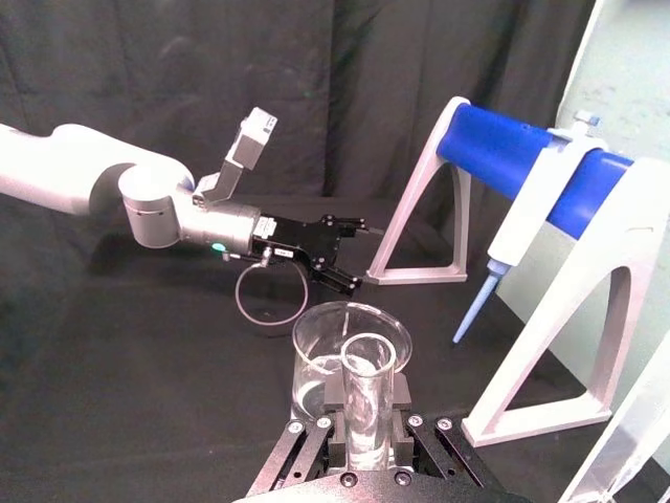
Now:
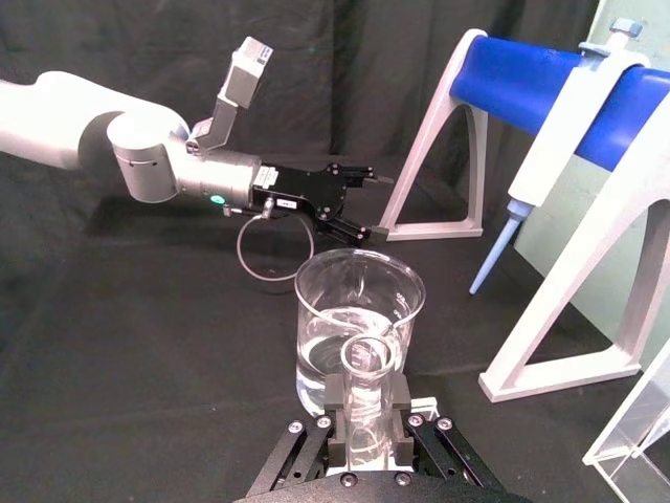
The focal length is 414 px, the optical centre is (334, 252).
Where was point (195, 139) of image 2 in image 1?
[201, 193]
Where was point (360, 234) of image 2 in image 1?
[352, 283]
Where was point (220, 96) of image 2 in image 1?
[227, 159]
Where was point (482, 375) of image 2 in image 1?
[464, 420]
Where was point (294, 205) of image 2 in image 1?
[291, 255]
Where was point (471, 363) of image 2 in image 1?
[455, 408]
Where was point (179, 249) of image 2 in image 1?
[178, 291]
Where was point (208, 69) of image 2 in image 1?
[210, 115]
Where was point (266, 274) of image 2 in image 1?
[261, 317]
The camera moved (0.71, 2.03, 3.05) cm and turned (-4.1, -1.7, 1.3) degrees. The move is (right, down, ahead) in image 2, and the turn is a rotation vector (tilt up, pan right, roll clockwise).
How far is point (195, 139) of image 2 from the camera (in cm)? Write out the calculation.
In image 1: (201, 193)
Lens distortion: small
Corrected for the turn = (201, 193) rotated by (4.1, 1.7, -1.3) degrees = (211, 166)
Parallax in y = 166 - 139 = 27 px
Pixels from centre = 166 - 252 = -86 px
Depth = (focal length * move down - pixels from centre * move ahead) / parallax = (414 * 2.03 - (-86) * 3.05) / 27 = (840.42 - (-262.3)) / 27 = 1102.72 / 27 = 40.8 cm
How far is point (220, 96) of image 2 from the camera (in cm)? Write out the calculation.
In image 1: (227, 159)
Lens distortion: small
Corrected for the turn = (227, 159) rotated by (4.1, 1.7, -1.3) degrees = (236, 130)
Parallax in y = 130 - 96 = 34 px
Pixels from centre = 130 - 252 = -122 px
Depth = (focal length * move down - pixels from centre * move ahead) / parallax = (414 * 2.03 - (-122) * 3.05) / 34 = (840.42 - (-372.1)) / 34 = 1212.52 / 34 = 35.7 cm
